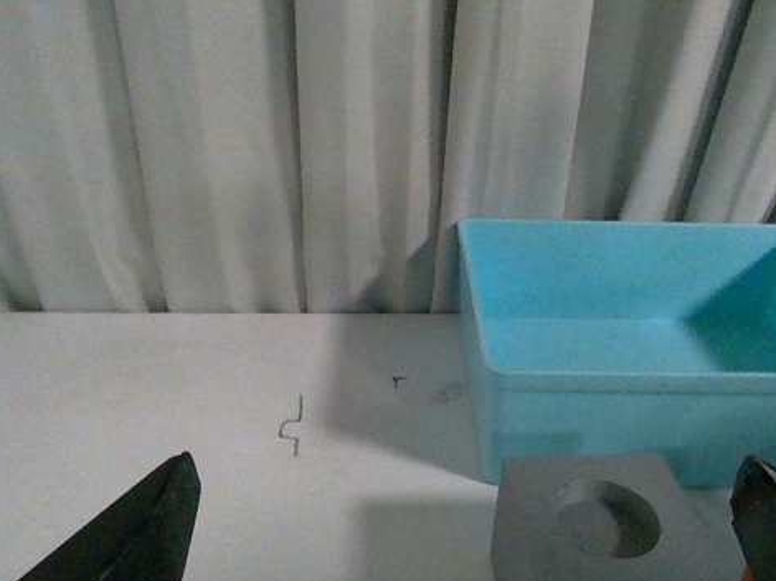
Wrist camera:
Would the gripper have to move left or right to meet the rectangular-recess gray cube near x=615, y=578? right
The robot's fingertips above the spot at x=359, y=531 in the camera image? yes
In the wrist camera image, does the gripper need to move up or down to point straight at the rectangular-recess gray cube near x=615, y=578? down
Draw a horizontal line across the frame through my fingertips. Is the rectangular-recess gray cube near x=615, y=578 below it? yes
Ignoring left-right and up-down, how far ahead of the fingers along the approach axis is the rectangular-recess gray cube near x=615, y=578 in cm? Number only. 11.8
